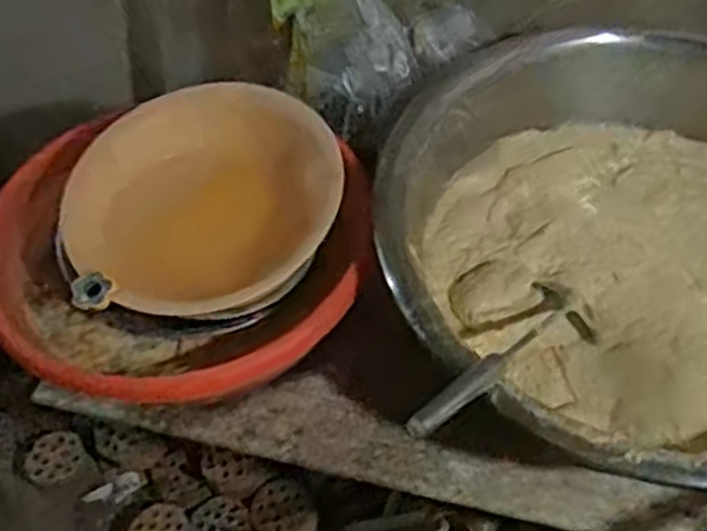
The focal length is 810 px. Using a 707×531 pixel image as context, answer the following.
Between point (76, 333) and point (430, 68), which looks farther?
point (430, 68)

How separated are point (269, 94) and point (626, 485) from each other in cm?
54.9

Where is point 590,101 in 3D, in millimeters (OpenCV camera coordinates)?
(306, -211, 1015)

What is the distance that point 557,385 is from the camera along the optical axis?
0.778 meters

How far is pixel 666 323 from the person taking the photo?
830mm

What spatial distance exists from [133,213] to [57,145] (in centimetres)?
10.3

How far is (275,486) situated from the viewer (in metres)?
1.391

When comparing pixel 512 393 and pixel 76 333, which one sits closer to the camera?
pixel 512 393

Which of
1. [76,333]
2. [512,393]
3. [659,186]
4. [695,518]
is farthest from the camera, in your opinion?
[659,186]

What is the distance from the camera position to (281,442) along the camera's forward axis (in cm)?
84.1

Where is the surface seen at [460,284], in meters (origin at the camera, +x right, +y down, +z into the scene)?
(0.115, 0.021, 0.854)

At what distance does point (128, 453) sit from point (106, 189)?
623 mm

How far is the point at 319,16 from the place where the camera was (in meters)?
0.983

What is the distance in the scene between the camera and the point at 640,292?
2.798ft

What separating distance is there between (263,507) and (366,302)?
0.673m

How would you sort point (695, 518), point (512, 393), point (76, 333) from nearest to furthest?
point (512, 393) → point (695, 518) → point (76, 333)

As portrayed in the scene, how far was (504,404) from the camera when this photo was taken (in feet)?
2.173

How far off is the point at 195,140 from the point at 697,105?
0.613 metres

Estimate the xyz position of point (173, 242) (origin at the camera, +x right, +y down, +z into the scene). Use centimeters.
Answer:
(-20.3, -2.6, 95.6)

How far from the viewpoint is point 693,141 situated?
39.23 inches

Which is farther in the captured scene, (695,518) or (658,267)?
(658,267)

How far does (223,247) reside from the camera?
96.4 cm

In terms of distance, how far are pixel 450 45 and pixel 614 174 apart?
0.259 m
